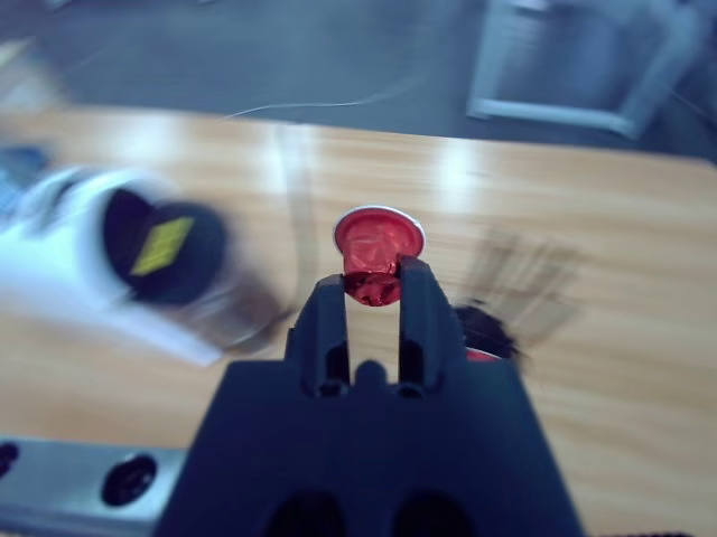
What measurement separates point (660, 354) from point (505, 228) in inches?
9.13

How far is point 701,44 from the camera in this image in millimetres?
1403

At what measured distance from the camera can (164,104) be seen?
1753mm

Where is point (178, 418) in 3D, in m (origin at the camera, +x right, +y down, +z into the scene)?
(-0.205, 0.145, 0.358)

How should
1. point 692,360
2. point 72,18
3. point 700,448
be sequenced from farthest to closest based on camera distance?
point 72,18 > point 692,360 > point 700,448

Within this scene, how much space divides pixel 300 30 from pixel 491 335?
2.396 meters

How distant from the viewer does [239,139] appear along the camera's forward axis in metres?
0.554

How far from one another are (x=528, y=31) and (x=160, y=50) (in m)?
2.170

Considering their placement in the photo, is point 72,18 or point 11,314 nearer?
point 11,314

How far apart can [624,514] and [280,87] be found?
2.092 meters

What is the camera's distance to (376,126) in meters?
1.635

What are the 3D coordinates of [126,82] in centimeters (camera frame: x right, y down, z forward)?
(-137.8, -115.5, 185.7)

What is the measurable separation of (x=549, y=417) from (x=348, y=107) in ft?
5.697

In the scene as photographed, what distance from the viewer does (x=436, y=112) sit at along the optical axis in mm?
1678

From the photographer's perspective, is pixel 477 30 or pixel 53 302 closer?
pixel 53 302

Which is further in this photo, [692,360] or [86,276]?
[692,360]

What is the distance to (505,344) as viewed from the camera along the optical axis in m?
0.379

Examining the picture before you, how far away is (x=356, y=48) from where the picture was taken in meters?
1.949

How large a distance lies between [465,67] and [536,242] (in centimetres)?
183.7

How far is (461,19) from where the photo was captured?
207.5 cm

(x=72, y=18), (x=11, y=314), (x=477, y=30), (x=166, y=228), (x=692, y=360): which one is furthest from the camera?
(x=72, y=18)

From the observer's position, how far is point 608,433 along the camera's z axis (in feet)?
1.129

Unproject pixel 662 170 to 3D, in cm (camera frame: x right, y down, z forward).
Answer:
(45.6, -17.8, 50.7)
